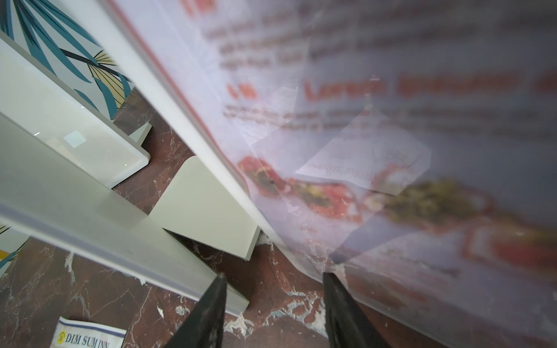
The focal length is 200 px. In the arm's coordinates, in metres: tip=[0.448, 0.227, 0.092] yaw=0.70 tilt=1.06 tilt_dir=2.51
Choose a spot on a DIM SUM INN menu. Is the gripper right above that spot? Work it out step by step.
DIM SUM INN menu: at (90, 336)
Where the gripper would land: (313, 290)
Error right in the image ≈ -0.278 m
Error up in the image ≈ -0.043 m
Image right, in the arm's axes = (cos(yaw), sin(yaw)) = (cos(0.70), sin(0.70)) = (0.765, 0.644)
Image up, in the arm's axes = (-sin(yaw), cos(yaw)) = (-0.644, 0.765)
Move = error right * image right + error up * image up = -0.278 * (0.765, 0.644) + (-0.043) * (-0.644, 0.765) = (-0.185, -0.212) m
Goal = tip + move = (0.448, 0.227) + (-0.185, -0.212) = (0.263, 0.015) m
Length of the move = sqrt((-0.185)^2 + (-0.212)^2) = 0.281 m
Lined up (within 0.02 m)? 0.281 >= 0.02, so no
